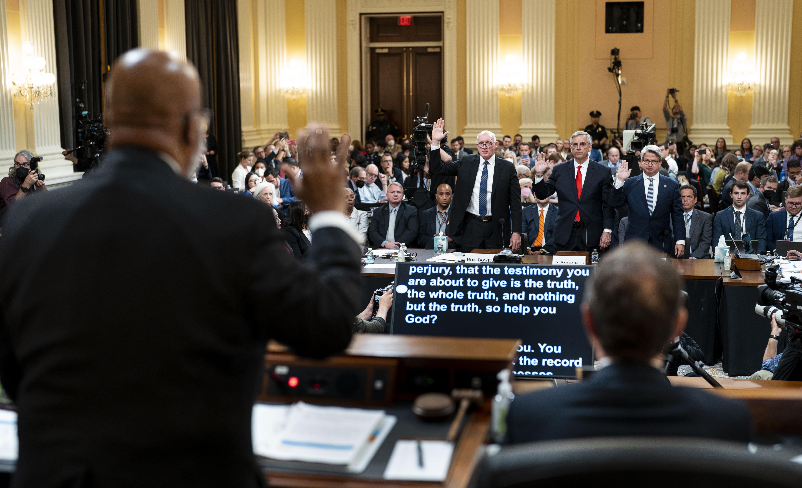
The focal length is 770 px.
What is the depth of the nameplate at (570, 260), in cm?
511.3
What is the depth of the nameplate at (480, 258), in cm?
537.5
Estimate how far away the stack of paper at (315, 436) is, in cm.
152.1
